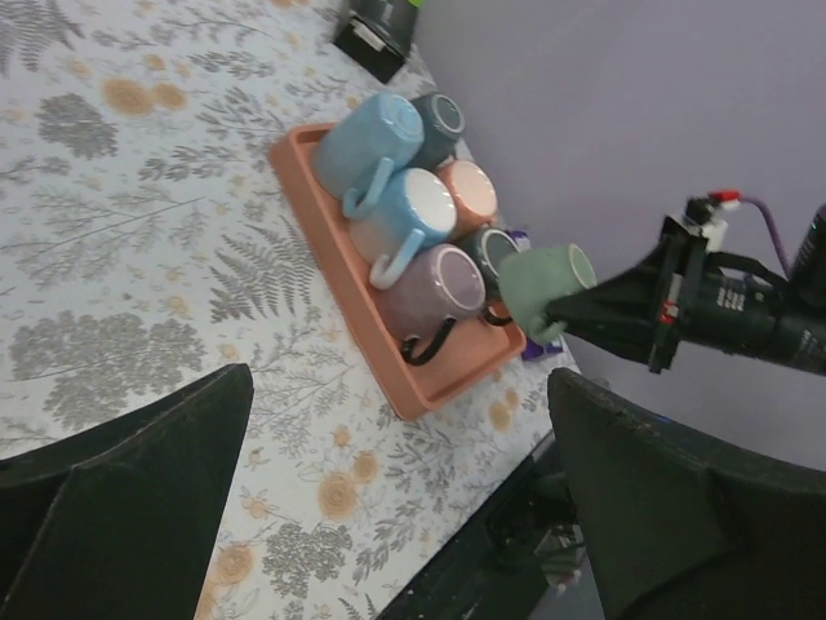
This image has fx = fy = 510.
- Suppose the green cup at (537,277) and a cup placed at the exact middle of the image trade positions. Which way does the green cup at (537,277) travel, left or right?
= left
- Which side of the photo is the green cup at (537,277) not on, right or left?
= left
